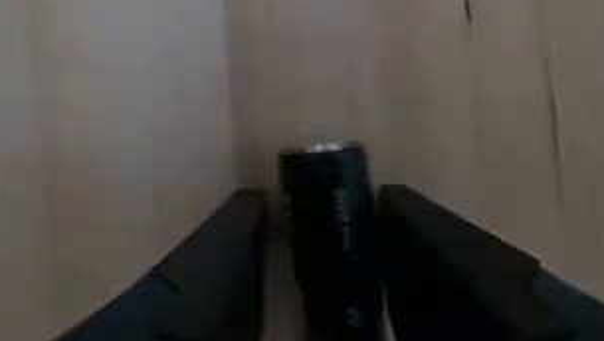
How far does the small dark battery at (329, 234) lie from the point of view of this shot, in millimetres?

The small dark battery at (329, 234) sits about 94 millimetres away.

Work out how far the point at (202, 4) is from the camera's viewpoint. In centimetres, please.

I'd estimate 9.4 centimetres.

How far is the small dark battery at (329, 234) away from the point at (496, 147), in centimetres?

Straight line: 2.9 centimetres.

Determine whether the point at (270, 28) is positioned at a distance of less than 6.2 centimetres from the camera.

no

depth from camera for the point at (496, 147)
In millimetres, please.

That's 100 millimetres.

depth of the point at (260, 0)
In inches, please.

The depth is 3.7 inches.

